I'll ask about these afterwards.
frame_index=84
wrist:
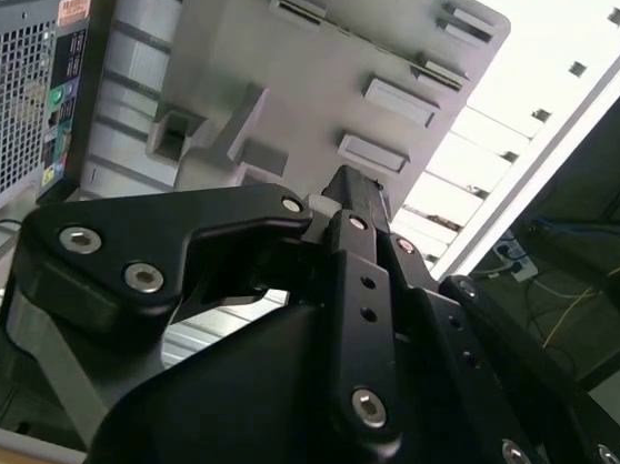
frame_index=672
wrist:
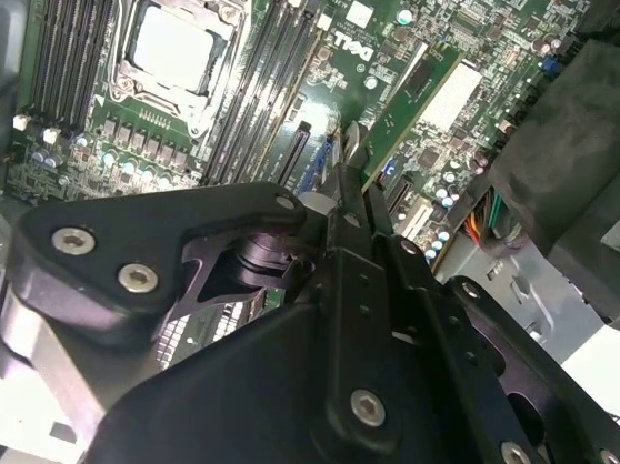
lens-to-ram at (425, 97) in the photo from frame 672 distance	15.3 centimetres
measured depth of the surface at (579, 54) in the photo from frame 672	23.9 centimetres
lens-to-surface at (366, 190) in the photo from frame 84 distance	15.6 centimetres
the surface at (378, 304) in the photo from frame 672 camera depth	9.1 centimetres
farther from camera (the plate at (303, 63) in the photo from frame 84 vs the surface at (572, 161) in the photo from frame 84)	the surface at (572, 161) in the photo from frame 84
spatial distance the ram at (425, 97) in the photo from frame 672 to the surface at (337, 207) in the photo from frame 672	5.4 centimetres
